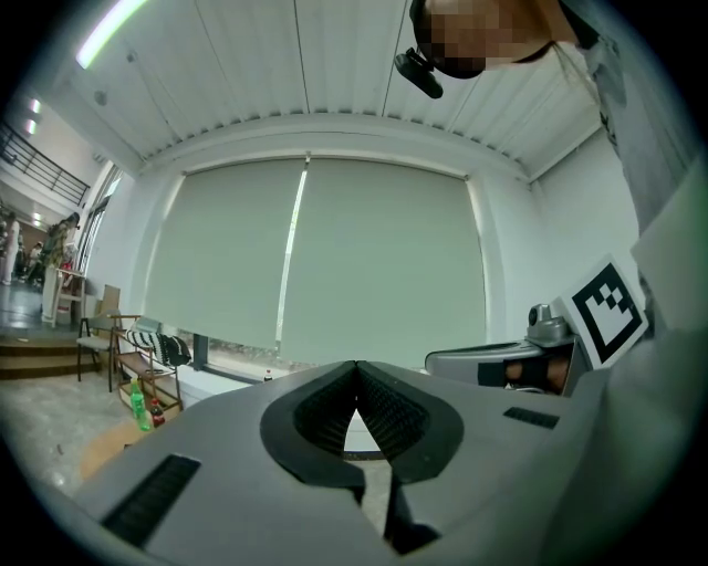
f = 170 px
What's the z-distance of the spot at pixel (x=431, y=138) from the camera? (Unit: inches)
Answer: Estimated at 56.5 in.
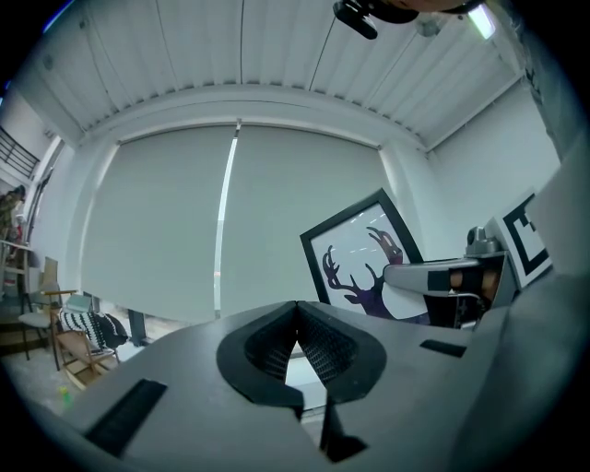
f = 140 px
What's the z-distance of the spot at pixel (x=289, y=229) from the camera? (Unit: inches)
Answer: Estimated at 47.1 in.
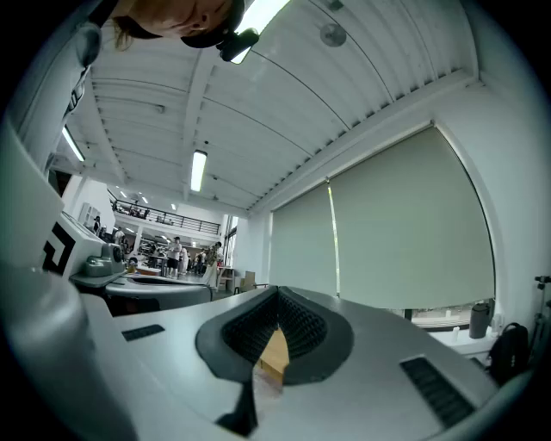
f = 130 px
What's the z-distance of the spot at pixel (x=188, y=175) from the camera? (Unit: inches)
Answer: Estimated at 100.2 in.
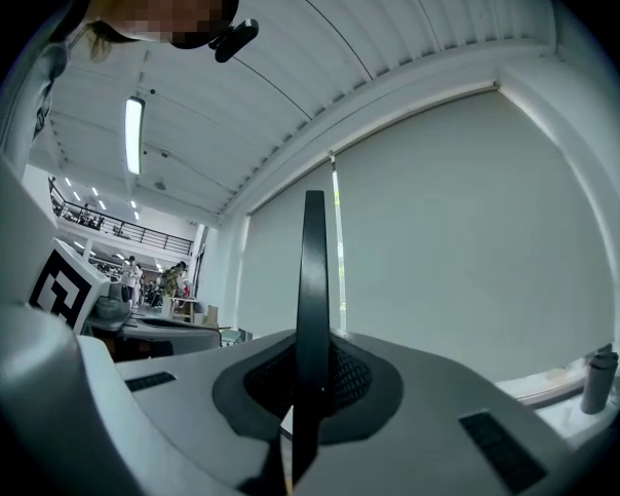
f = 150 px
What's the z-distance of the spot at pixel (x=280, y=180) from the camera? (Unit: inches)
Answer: Estimated at 82.3 in.
